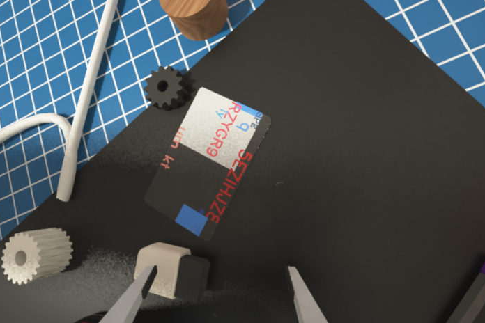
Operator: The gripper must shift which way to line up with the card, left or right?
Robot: The lateral correction needed for the card is to the left.
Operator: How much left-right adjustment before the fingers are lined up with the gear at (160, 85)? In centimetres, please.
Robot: I need to move sideways to line up with the gear at (160, 85), and the move is 4.3 centimetres left.
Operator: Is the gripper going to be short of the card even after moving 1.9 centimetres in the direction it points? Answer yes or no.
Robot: Yes
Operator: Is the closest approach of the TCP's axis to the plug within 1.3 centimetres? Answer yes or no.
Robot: No
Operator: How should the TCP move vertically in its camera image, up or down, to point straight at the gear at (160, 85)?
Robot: To point straight at the gear at (160, 85), the robot's hand shifts in its camera picture up.
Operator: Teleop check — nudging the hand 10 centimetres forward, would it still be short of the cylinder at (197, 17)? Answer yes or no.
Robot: No
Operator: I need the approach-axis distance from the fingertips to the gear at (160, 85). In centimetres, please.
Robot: Ignoring sideways offset, the gear at (160, 85) is ahead of the fingertips along the tool axis by 6.6 centimetres.
